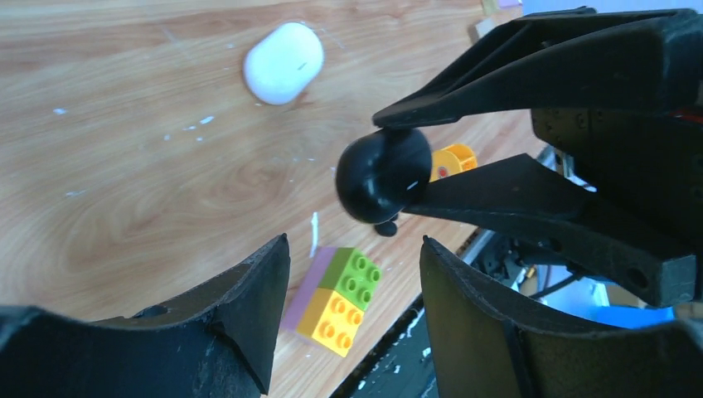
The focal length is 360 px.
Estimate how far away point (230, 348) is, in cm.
7.6
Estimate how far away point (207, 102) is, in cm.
21.9
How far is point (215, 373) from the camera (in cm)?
6.9
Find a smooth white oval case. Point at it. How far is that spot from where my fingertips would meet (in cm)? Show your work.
Where the fingertips would meet: at (354, 244), depth ≈ 14.9 cm
Smooth white oval case: at (284, 61), depth ≈ 23.3 cm
Forward = object depth - fingertip depth = 23.3 - 14.9 = 8.4 cm
Right of the fingertips ≈ -4.6 cm
Down from the fingertips ≈ -10.9 cm
Straight-line distance = sqrt(forward^2 + right^2 + down^2) = sqrt(8.4^2 + (-4.6)^2 + (-10.9)^2) = 14.5 cm
